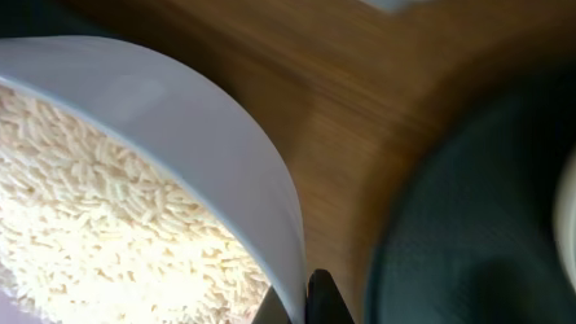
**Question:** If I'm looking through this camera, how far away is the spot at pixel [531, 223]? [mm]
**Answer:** Around 298 mm.

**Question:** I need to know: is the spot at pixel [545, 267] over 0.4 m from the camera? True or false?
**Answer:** False.

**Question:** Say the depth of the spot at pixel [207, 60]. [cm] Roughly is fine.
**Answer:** 31 cm from the camera.

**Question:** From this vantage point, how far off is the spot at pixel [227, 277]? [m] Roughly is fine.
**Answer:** Maybe 0.12 m.

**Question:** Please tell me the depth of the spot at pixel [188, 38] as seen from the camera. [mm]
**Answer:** It's about 304 mm away.

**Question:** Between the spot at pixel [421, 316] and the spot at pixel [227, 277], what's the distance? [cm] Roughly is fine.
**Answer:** About 24 cm, straight-line.

